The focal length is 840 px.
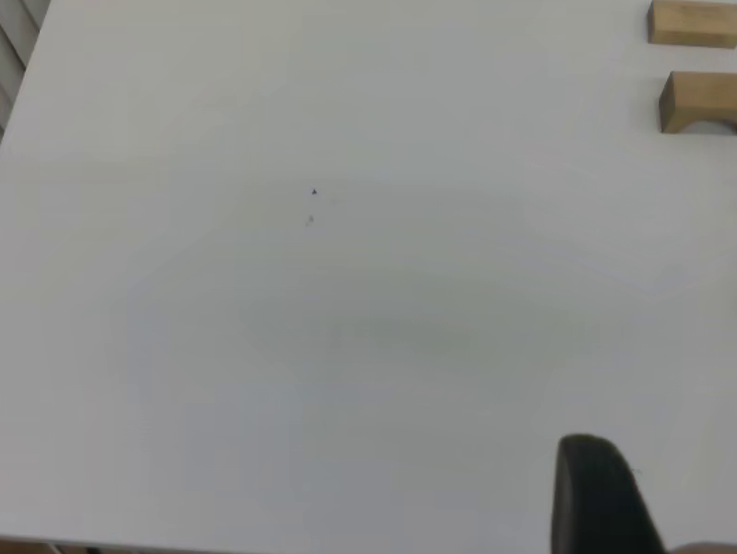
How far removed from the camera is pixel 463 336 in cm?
51.5

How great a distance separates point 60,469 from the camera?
485 millimetres

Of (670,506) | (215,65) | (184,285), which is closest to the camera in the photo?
(670,506)

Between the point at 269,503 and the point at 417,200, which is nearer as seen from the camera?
the point at 269,503

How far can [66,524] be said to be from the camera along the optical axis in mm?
470

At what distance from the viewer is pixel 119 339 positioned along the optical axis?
0.523 meters

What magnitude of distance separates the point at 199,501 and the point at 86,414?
0.288 ft

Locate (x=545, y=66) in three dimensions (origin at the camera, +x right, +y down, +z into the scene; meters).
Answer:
(0.129, -0.153, 0.614)

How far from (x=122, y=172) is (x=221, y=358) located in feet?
0.520

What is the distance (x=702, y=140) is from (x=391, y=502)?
328 millimetres

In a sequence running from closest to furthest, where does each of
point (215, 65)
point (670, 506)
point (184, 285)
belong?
point (670, 506), point (184, 285), point (215, 65)

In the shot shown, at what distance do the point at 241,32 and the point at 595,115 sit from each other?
0.875 ft

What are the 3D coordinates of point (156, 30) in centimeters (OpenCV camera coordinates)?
(-15.7, -18.3, 64.2)

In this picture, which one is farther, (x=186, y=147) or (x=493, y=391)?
(x=186, y=147)

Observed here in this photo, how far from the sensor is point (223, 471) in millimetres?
481

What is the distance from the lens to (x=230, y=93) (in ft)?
2.007

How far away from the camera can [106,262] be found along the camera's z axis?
1.801 ft

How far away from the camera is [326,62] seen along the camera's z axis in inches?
24.51

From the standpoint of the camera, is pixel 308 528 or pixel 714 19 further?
pixel 714 19

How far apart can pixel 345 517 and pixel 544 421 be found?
0.128 meters

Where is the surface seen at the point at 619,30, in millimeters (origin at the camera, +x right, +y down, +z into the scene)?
(187, -183, 627)

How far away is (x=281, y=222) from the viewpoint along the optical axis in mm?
559

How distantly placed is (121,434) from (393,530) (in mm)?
168
